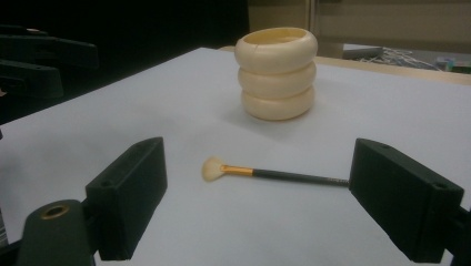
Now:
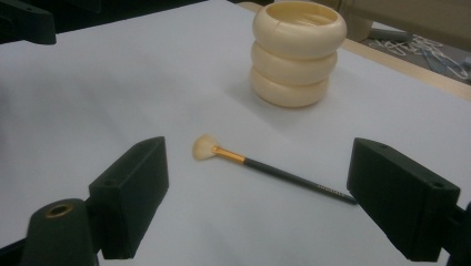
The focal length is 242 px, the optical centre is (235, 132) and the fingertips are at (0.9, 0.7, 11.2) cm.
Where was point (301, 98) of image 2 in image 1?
[292, 108]
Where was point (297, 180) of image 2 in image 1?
[306, 178]
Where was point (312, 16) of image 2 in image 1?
[284, 38]
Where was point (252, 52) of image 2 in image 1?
[239, 78]
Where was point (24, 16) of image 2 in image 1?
[35, 74]
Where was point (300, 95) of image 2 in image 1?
[291, 106]
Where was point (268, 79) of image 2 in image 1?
[258, 98]
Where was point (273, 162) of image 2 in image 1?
[280, 168]
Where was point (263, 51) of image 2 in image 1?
[248, 74]
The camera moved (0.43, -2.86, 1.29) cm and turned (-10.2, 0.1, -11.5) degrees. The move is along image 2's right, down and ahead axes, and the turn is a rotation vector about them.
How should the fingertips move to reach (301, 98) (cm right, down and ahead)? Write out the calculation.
Same point in image 1: (292, 108)
Lens distortion: small
Corrected for the turn = (292, 108) rotated by (10.2, -0.1, 11.5) degrees = (301, 76)
Disparity in y = 76 - 98 = -22 px
Pixels from centre = 76 - 132 = -56 px
Depth = (focal length · move down - pixels from centre · move ahead) / disparity = (242 · (-2.86) - (-56) · 1.29) / (-22) = (-692.12 - (-72.24)) / (-22) = -619.88 / (-22) = 28.2 cm
Right of the camera ≈ 7.8 cm
Down from the camera ≈ -4.1 cm
Offset = (right, down, depth) - fingertips = (7.8, -4.1, 28.2) - (0.9, 0.7, 11.2) = (6.9, -4.8, 17.0) cm
Would the fingertips close on that exact spot? no
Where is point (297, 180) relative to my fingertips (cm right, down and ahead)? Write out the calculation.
Same point in image 1: (306, 178)
Lens distortion: small
Corrected for the turn = (306, 178) rotated by (10.2, -0.1, 11.5) degrees = (298, 147)
Disparity in y = 147 - 180 = -33 px
Pixels from centre = 147 - 132 = 15 px
Depth = (focal length · move down - pixels from centre · move ahead) / disparity = (242 · (-2.86) - 15 · 1.29) / (-33) = (-692.12 - 19.35) / (-33) = -711.47 / (-33) = 21.6 cm
Right of the camera = (x - centre x) · depth / focal length = (297 - 235) · 21.6 / 242 = 5.5 cm
Down from the camera = (y - centre y) · depth / focal length = (180 - 132) · 21.6 / 242 = 4.3 cm
Offset = (right, down, depth) - fingertips = (5.5, 4.3, 21.6) - (0.9, 0.7, 11.2) = (4.6, 3.6, 10.4) cm
Would the fingertips close on that exact spot? no
